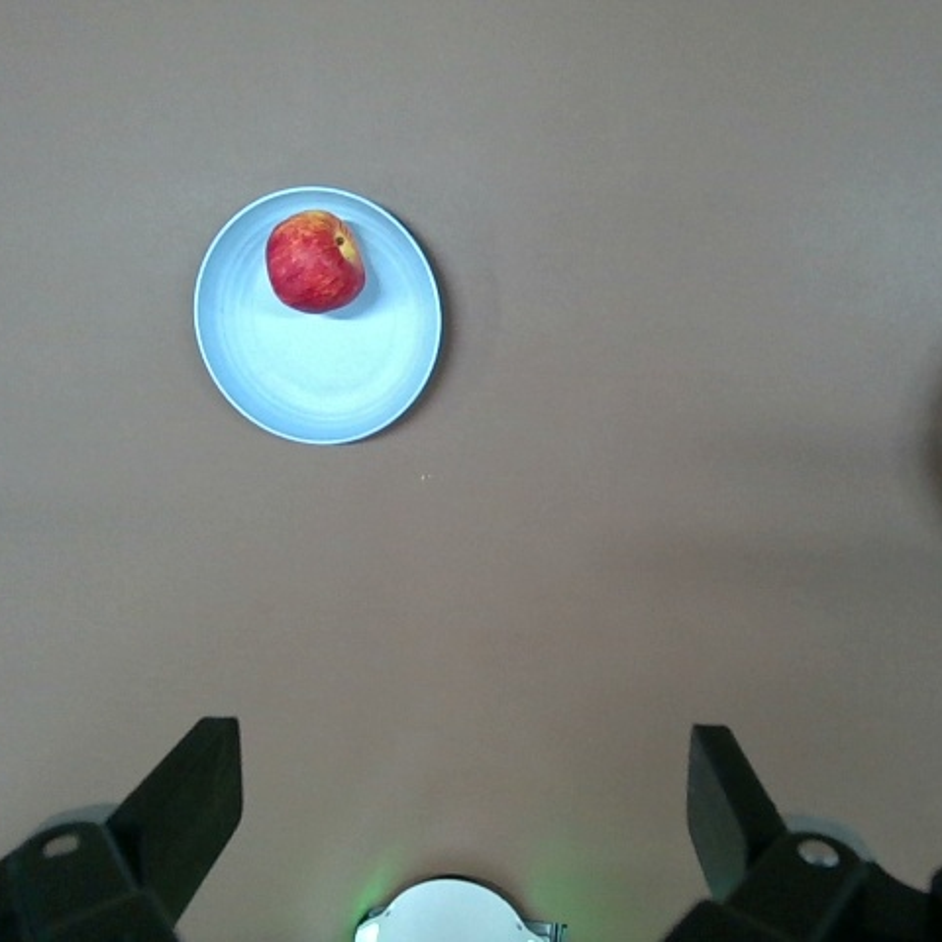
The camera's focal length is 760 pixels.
Q: how far are the fingertips from the apple located at [316, 261]? Answer in a sentence. -> I'd put it at 423 mm.
